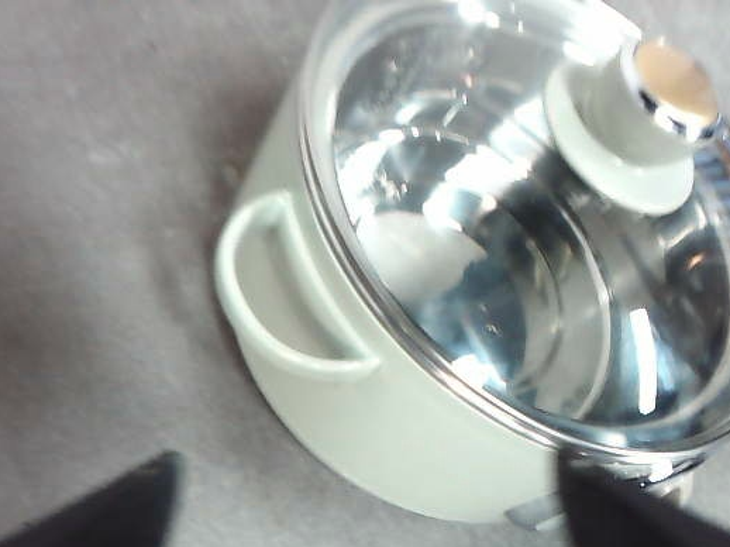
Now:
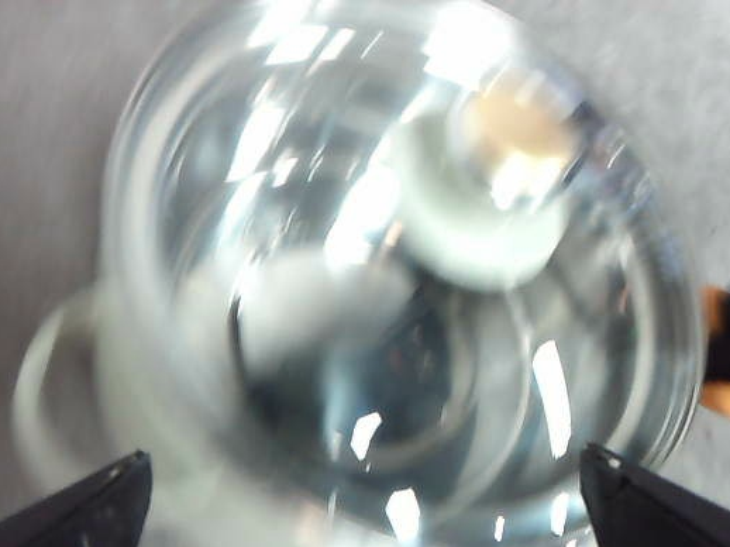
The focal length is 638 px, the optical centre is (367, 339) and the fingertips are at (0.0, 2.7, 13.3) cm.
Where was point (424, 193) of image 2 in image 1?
[575, 131]
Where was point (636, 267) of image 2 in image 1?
[727, 243]
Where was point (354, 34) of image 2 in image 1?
[512, 11]
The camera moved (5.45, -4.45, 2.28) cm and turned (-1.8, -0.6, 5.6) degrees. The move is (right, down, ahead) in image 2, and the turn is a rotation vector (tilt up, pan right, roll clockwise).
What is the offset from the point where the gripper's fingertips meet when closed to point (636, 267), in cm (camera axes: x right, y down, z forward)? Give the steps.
Same point in image 1: (727, 243)
Lens distortion: small
Corrected for the turn = (727, 243) rotated by (1.8, 0.6, -5.6) degrees = (726, 186)
Disparity in x = 726 - 636 = 90 px
Pixels from centre = 726 - 367 = 359 px
Depth = (focal length × move right - pixels from centre × move ahead) / disparity = (638 × 5.45 - 359 × 2.28) / 90 = (3477.1 - 818.52) / 90 = 2658.58 / 90 = 29.5 cm
Right of the camera = (x - centre x) × depth / focal length = (636 - 367) × 29.5 / 638 = 12.4 cm
Down from the camera = (y - centre y) × depth / focal length = (267 - 339) × 29.5 / 638 = -3.3 cm
Offset = (right, down, depth) - fingertips = (12.4, -3.3, 29.5) - (0.0, 2.7, 13.3) = (12.4, -6.0, 16.2) cm
Would closing now pinch that exact spot? no
